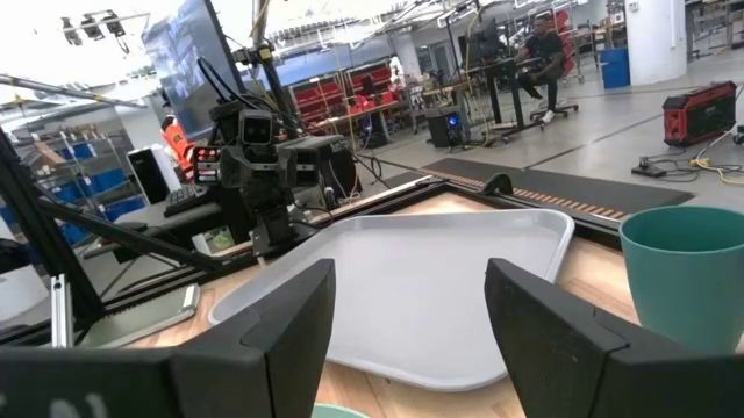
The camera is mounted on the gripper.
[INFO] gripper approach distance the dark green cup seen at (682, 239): 17 cm
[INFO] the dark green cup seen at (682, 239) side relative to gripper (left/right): Right
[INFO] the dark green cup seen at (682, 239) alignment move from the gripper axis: Right: 23 cm, down: 7 cm
